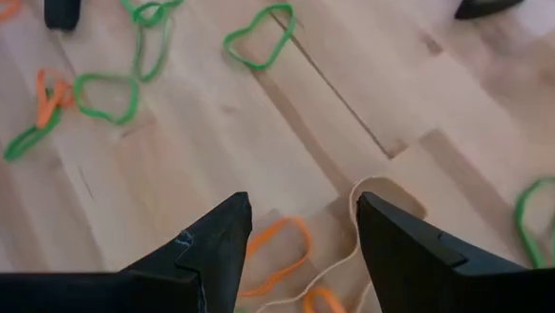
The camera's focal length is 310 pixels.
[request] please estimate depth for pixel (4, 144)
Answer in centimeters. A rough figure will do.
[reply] About 28 cm from the camera.
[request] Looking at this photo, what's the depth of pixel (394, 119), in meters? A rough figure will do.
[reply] Approximately 0.23 m.
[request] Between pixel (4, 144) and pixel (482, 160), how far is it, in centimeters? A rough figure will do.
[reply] I get 40 cm.
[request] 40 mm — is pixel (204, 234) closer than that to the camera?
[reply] No
